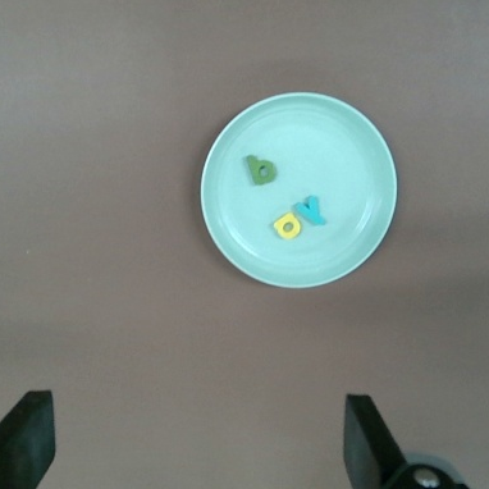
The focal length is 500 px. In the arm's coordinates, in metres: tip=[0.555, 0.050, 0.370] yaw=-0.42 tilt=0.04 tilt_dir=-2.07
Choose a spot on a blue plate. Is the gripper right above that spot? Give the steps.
Blue plate: at (300, 184)
Spot straight below the gripper: (223, 227)
Gap right in the picture: about 0.081 m
Gap up in the picture: about 0.043 m
Picture right, in the arm's axes = (cos(yaw), sin(yaw)) = (cos(-0.42), sin(-0.42)) = (0.913, -0.408)
Picture up, in the arm's axes = (-sin(yaw), cos(yaw)) = (0.408, 0.913)
Move = gap right * picture right + gap up * picture up = 0.081 * (0.913, -0.408) + 0.043 * (0.408, 0.913) = (0.091, 0.006) m
New position = tip + move = (0.555, 0.050) + (0.091, 0.006) = (0.646, 0.056) m
Distance to move = sqrt(0.091^2 + 0.006^2) = 0.091 m
Lined up (within 0.02 m)? 0.091 >= 0.02, so no
